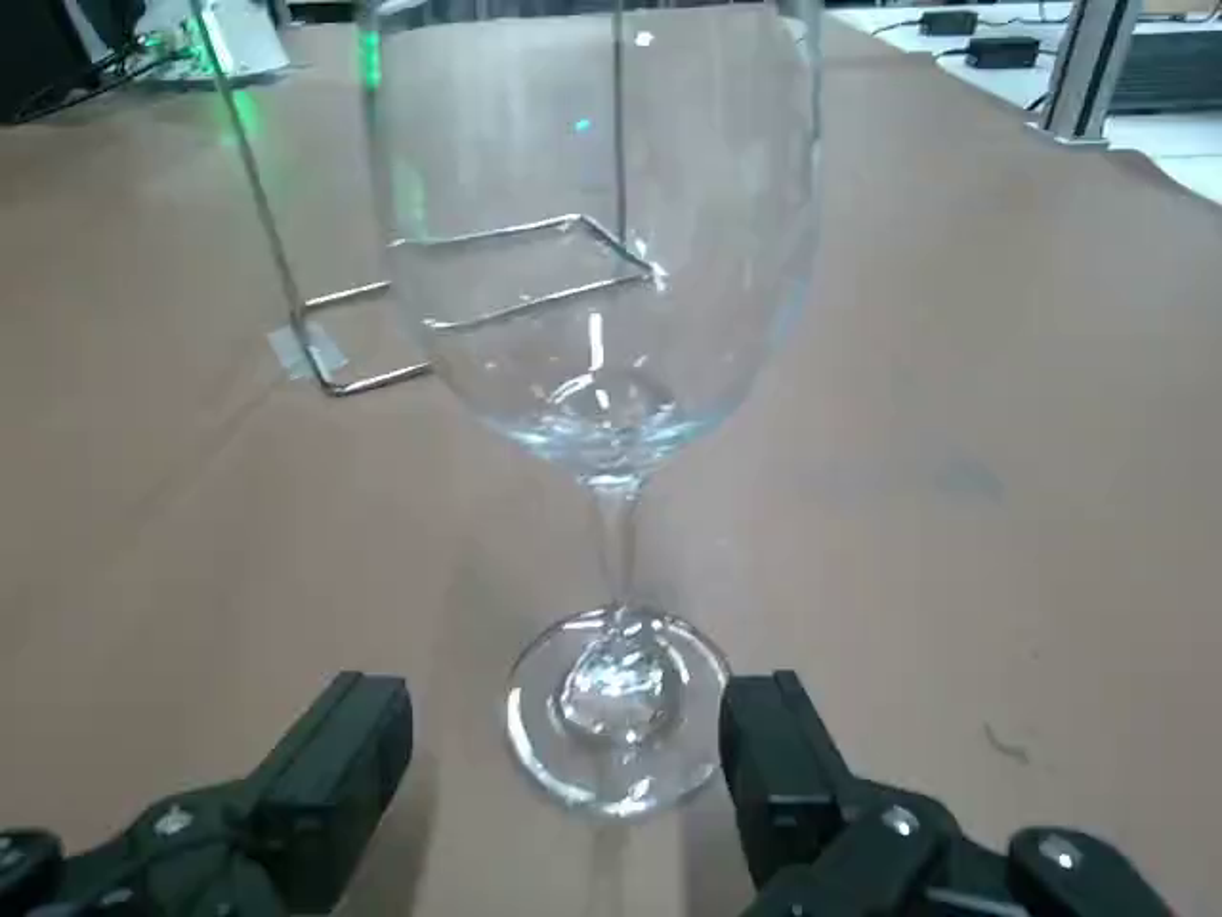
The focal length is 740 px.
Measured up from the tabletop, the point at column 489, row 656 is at 0 centimeters.
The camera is 19 centimeters above the tabletop.
